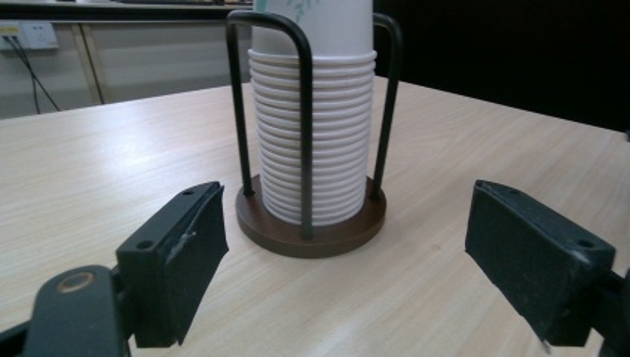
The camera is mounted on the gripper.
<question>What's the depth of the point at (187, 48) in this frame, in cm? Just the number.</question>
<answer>154.0</answer>
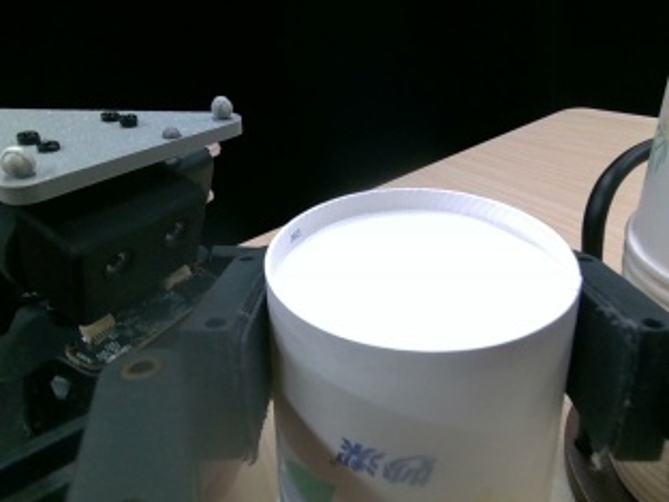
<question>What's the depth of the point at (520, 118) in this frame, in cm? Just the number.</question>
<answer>145.0</answer>
